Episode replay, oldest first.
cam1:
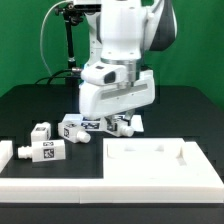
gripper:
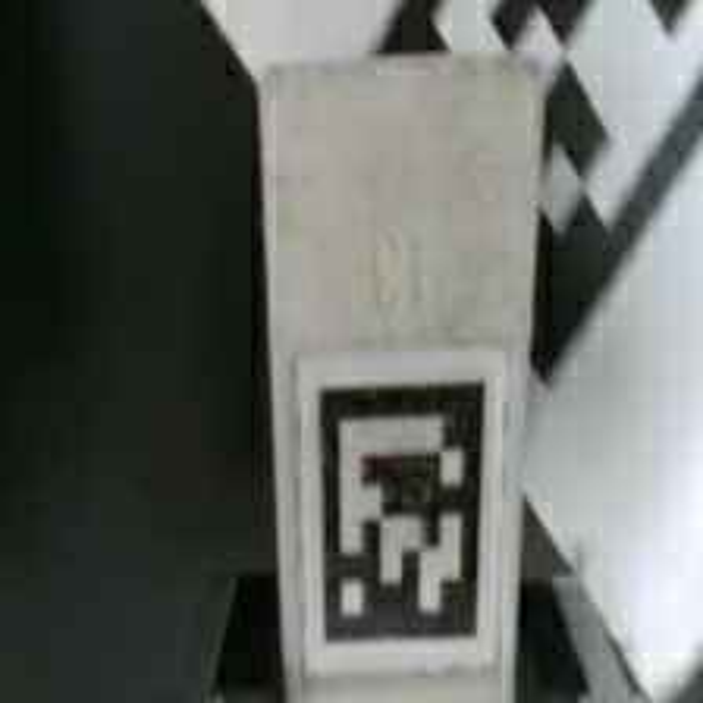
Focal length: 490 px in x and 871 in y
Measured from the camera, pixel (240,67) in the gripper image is 8.4 centimeters away.
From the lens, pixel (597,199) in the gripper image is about 8.9 centimeters away.
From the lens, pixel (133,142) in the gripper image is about 8.6 centimeters away.
